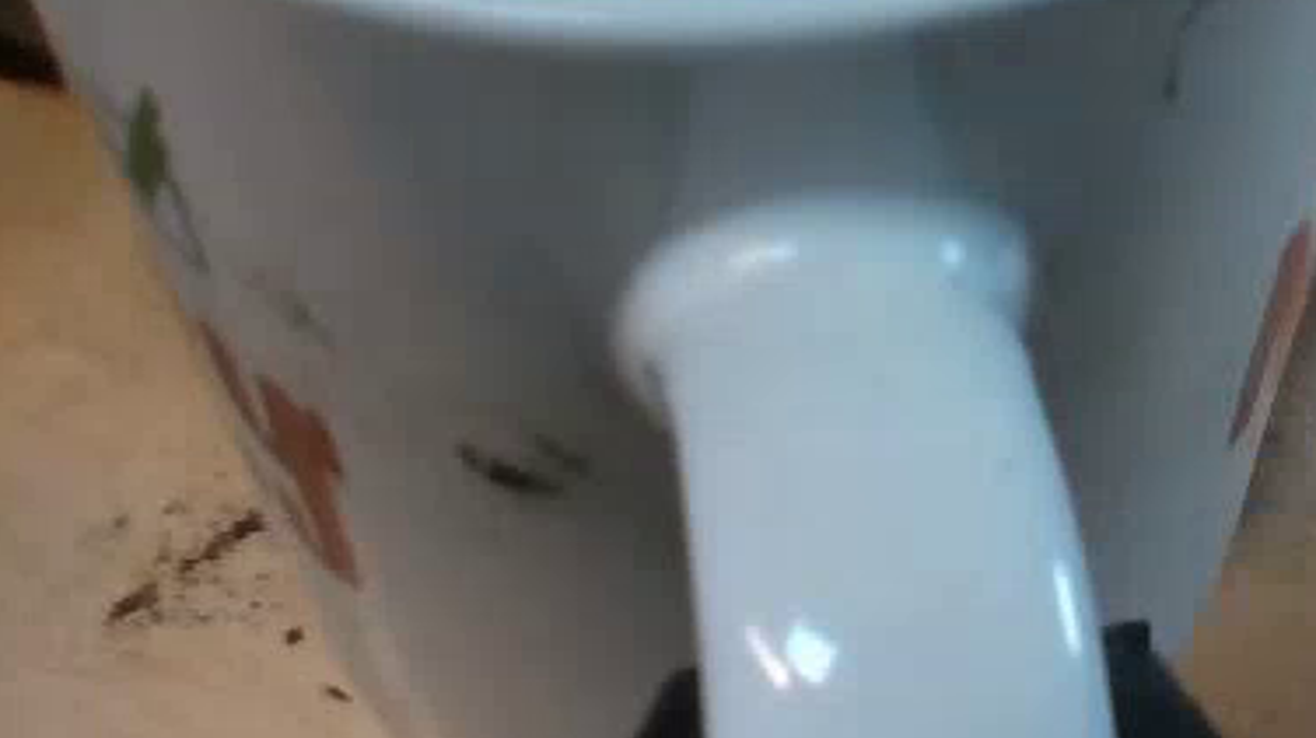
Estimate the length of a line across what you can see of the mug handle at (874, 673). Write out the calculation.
Actual span ≈ 1.6 cm
Endpoints: (704, 701), (1098, 638)
Span in pixels = √((1098 - 704)² + (701 - 638)²) = 399 px
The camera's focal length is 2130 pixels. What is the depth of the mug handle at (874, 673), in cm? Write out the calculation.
Distance = focal length × actual span / span in pixels = 2130 × 1.6 / 399 = 8.5 cm
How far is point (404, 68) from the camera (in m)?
0.09
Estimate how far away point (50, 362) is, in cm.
38.7
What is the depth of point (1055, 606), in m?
0.09
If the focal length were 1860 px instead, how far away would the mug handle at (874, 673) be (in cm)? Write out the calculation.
Distance = focal length × actual span / span in pixels = 1860 × 1.6 / 399 = 7.5 cm
